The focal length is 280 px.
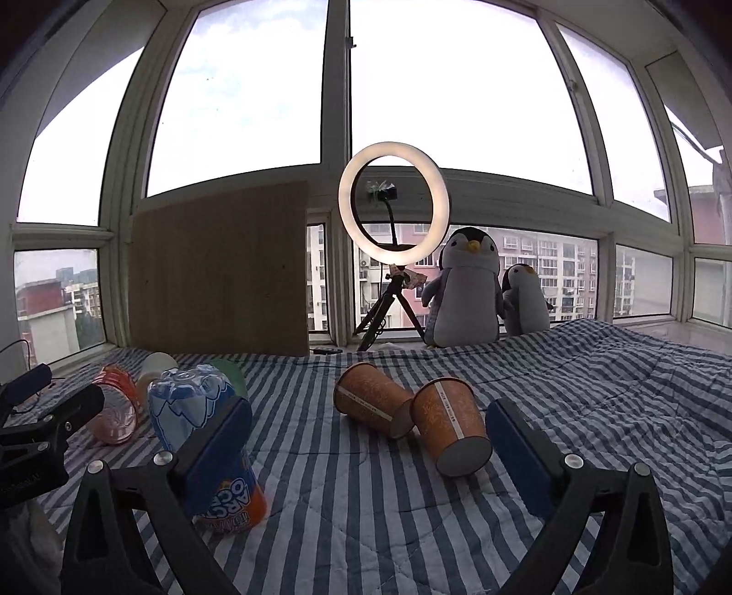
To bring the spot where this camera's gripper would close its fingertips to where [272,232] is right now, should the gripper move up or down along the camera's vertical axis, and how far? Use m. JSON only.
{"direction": "up", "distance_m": 0.228}

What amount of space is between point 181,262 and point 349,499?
0.660 metres

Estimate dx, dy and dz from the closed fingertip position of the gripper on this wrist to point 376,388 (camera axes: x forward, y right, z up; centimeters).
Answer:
(16.9, 0.9, -4.0)

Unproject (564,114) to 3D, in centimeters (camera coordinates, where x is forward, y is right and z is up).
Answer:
(62.5, 71.0, 73.0)

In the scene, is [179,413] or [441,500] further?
[441,500]

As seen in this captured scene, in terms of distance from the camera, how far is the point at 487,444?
20.5 centimetres

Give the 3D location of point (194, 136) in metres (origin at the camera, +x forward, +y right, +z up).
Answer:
(0.591, -0.511, 0.535)

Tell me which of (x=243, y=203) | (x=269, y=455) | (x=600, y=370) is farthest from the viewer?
(x=243, y=203)

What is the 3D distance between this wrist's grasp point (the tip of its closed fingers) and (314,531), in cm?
13.2

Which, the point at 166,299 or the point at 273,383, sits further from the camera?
the point at 166,299

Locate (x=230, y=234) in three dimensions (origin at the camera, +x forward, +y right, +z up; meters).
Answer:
(0.587, -0.320, 0.195)

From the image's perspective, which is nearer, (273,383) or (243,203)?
(273,383)

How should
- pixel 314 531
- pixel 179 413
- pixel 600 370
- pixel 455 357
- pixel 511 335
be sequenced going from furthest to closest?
pixel 511 335 → pixel 455 357 → pixel 600 370 → pixel 314 531 → pixel 179 413

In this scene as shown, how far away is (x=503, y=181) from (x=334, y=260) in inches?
20.08

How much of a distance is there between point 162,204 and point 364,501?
85.2cm

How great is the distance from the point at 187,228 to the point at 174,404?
630mm

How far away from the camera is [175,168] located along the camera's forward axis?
607 millimetres

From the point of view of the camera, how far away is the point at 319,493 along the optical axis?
0.206m

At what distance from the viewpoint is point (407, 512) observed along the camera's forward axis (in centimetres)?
18.2

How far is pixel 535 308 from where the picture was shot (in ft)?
2.006

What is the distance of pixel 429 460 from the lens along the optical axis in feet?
0.805

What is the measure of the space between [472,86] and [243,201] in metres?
0.760

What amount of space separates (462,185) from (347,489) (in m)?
0.663

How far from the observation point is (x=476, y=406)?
0.808 feet

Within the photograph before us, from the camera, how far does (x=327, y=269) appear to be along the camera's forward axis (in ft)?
2.215

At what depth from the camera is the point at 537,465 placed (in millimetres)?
62

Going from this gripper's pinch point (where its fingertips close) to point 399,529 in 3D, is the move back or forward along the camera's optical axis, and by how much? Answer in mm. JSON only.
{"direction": "forward", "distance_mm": 34}
